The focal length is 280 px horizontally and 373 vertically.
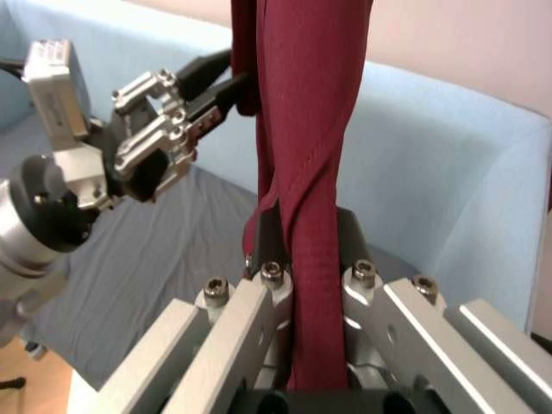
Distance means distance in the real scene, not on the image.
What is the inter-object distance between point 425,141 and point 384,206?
7.39 inches

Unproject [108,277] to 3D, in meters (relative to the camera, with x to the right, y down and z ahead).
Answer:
(-0.424, 0.130, 0.713)

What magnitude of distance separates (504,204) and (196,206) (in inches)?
29.06

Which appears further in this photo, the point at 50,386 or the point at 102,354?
the point at 50,386

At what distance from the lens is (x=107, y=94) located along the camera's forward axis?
1.060 meters

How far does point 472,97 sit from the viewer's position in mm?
617

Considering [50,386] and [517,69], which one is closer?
[517,69]

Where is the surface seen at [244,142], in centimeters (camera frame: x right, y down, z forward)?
(-9.1, -15.8, 88.2)

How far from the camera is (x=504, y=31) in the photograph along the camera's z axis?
0.575 meters

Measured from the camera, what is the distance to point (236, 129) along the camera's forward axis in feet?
2.869

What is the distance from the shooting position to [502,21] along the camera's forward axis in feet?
1.864

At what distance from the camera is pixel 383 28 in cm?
67.6

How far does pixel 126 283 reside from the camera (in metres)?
0.697

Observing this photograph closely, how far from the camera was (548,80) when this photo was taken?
1.921 feet

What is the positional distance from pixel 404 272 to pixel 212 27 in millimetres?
793

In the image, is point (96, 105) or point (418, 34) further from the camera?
point (96, 105)

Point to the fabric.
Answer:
(302, 103)

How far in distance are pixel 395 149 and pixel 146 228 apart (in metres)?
0.682
